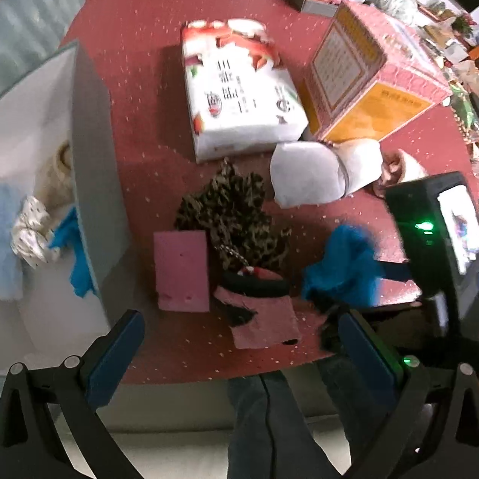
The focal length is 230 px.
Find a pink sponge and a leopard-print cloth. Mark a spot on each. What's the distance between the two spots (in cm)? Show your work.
Pink sponge: pixel (181, 275), depth ≈ 19.1 cm
Leopard-print cloth: pixel (235, 218), depth ≈ 19.7 cm
Offset in the image plane ≈ 6.7 cm
Depth offset = 19.7 − 19.1 = 0.6 cm
Straight-line distance = √(offset in the image plane² + depth offset²) = √(6.7² + 0.6²) = 6.7 cm
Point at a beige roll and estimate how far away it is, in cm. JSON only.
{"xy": [58, 169], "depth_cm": 15.4}
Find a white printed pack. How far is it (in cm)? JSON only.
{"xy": [239, 86], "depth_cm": 15.4}
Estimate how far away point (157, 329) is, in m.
0.21
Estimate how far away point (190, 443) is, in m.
0.36
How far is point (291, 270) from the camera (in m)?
0.22
